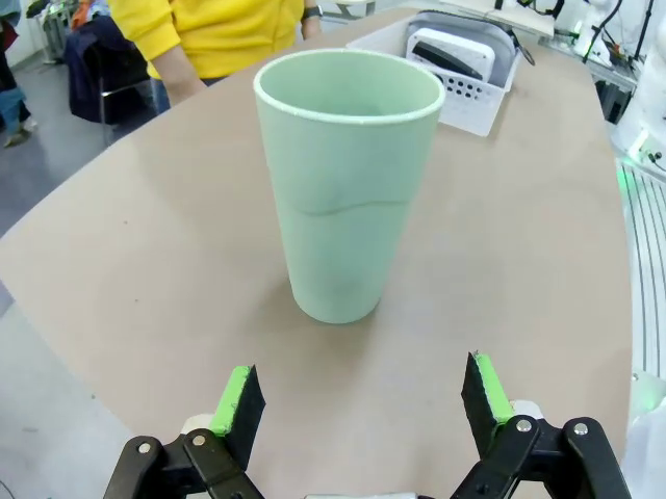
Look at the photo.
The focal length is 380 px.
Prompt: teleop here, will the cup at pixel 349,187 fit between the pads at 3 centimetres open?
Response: no

